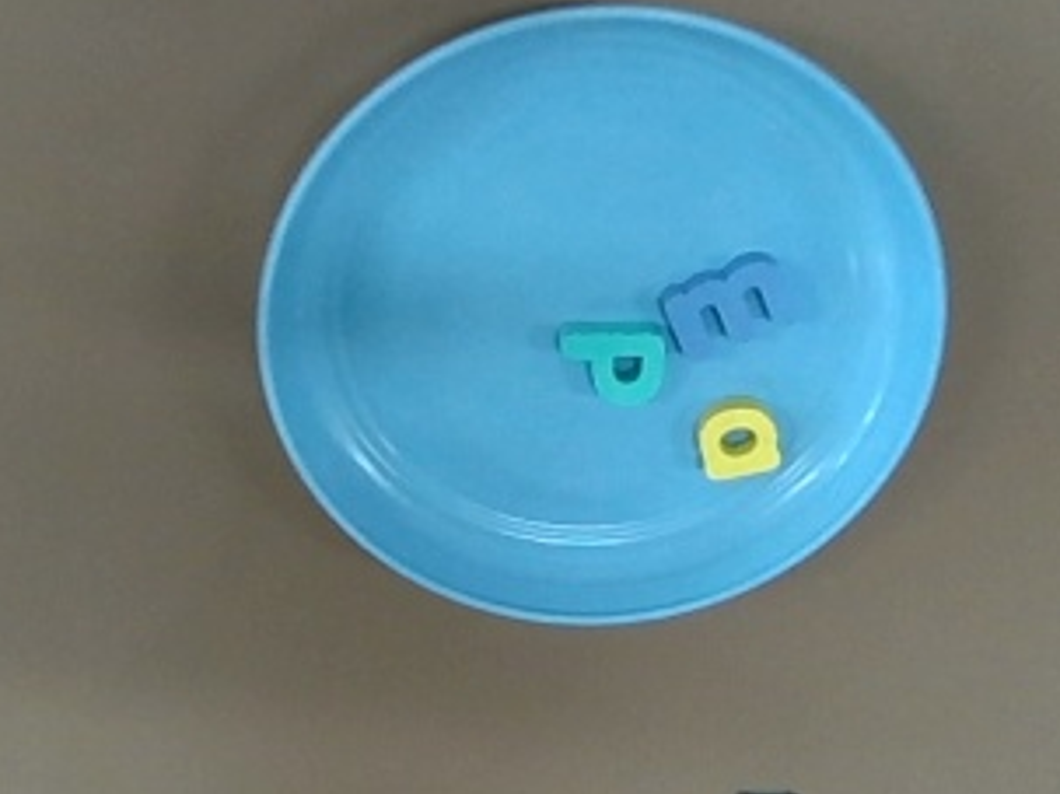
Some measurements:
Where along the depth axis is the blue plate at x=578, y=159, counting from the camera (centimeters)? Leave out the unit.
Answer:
39
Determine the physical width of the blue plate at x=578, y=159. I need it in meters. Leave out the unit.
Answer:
0.20
